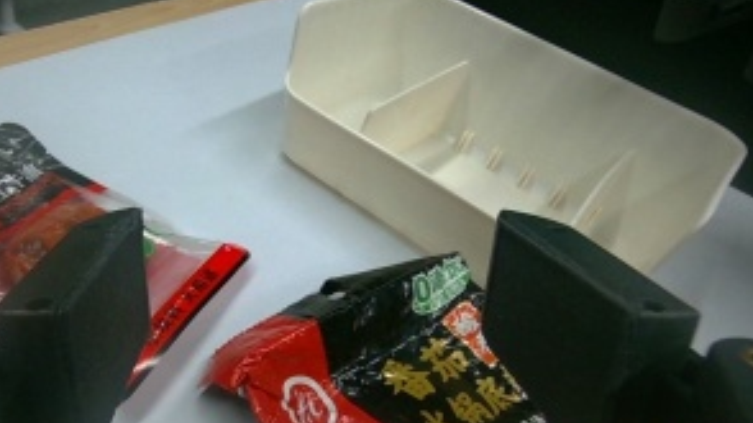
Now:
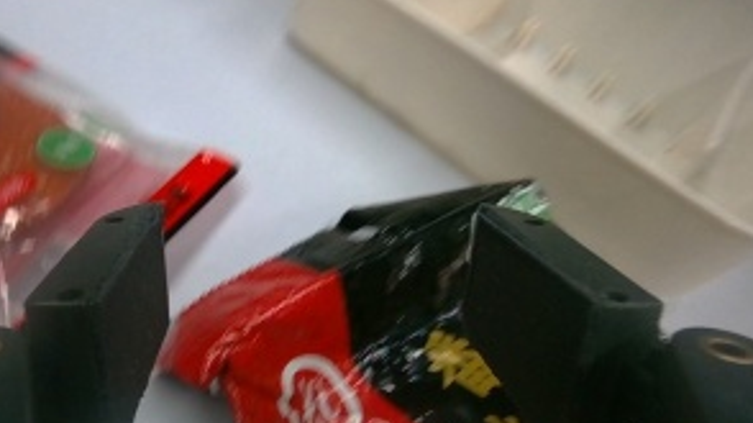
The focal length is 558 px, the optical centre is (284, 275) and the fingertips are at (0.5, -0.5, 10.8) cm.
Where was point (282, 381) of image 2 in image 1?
[283, 390]
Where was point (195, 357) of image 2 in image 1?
[228, 373]
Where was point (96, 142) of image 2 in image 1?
[152, 240]
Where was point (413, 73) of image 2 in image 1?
[372, 180]
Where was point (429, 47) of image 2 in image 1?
[379, 161]
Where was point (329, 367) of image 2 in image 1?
[314, 384]
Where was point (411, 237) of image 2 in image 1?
[368, 295]
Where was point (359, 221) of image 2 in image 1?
[334, 287]
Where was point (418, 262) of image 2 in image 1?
[373, 312]
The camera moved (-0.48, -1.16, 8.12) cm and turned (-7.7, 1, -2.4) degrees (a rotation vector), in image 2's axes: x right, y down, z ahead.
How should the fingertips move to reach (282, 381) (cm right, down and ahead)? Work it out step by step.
In image 1: (283, 390)
Lens distortion: small
Corrected for the turn = (283, 390) rotated by (7.7, -1, 2.4) degrees = (270, 313)
Parallax in y = 313 - 381 = -68 px
Pixels from centre = 313 - 275 = 38 px
Depth = (focal length * move down - pixels from centre * move ahead) / parallax = (558 * (-1.16) - 38 * 8.12) / (-68) = (-647.28 - 308.56) / (-68) = -955.84 / (-68) = 14.1 cm
Right of the camera = (x - centre x) * depth / focal length = (282 - 284) * 14.1 / 558 = -0.1 cm
Down from the camera = (y - centre y) * depth / focal length = (381 - 275) * 14.1 / 558 = 2.7 cm
Offset = (right, down, depth) - fingertips = (-0.1, 2.7, 14.1) - (0.5, -0.5, 10.8) = (-0.6, 3.2, 3.3) cm
Between the fingers? no
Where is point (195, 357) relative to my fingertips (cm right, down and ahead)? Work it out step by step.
In image 1: (228, 373)
Lens distortion: small
Corrected for the turn = (228, 373) rotated by (7.7, -1, 2.4) degrees = (217, 295)
Parallax in y = 295 - 357 = -62 px
Pixels from centre = 295 - 275 = 20 px
Depth = (focal length * move down - pixels from centre * move ahead) / parallax = (558 * (-1.16) - 20 * 8.12) / (-62) = (-647.28 - 162.4) / (-62) = -809.68 / (-62) = 13.1 cm
Right of the camera = (x - centre x) * depth / focal length = (195 - 284) * 13.1 / 558 = -2.1 cm
Down from the camera = (y - centre y) * depth / focal length = (357 - 275) * 13.1 / 558 = 1.9 cm
Offset = (right, down, depth) - fingertips = (-2.1, 1.9, 13.1) - (0.5, -0.5, 10.8) = (-2.6, 2.4, 2.3) cm
Between the fingers? no
